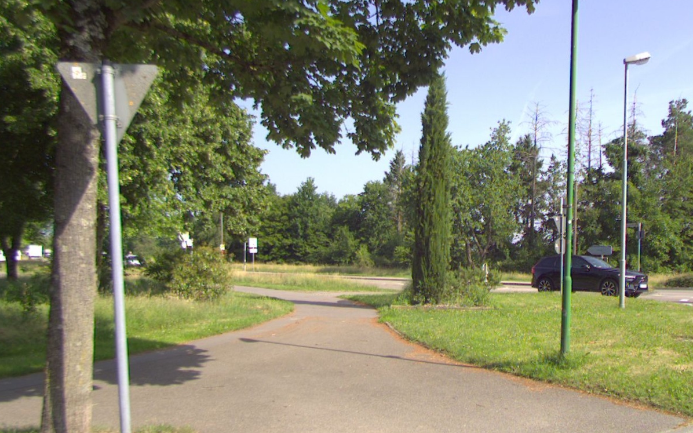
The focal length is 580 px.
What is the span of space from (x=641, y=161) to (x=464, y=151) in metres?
15.7

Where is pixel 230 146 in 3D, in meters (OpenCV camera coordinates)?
(-3.42, -1.96, 17.82)

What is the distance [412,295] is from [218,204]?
248 inches

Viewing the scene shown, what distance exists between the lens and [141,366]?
8.23 meters

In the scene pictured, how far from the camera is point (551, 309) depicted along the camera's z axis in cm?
1380

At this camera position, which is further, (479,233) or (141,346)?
(479,233)

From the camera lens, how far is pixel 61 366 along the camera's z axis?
8.12 meters

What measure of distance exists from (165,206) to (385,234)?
6220 cm

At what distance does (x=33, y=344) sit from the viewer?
30.8 ft

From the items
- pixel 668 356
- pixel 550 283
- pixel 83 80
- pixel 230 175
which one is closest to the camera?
pixel 83 80

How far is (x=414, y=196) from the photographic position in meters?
16.3

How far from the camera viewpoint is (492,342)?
885 centimetres

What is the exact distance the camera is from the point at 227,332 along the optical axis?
11682mm

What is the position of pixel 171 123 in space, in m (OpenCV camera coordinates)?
(-3.84, -1.95, 13.43)

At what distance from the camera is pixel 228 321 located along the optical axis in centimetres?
1250

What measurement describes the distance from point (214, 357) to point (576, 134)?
19.8 feet

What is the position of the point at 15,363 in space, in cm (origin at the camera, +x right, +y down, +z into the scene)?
(-439, 190, 803)

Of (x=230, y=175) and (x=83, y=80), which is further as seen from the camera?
(x=230, y=175)

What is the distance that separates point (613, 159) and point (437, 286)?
129 feet

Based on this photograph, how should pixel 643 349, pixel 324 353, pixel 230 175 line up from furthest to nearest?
pixel 230 175 > pixel 324 353 > pixel 643 349

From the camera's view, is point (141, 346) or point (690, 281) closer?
point (141, 346)

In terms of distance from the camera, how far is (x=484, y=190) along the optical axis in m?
46.6

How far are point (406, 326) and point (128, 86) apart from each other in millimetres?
8939
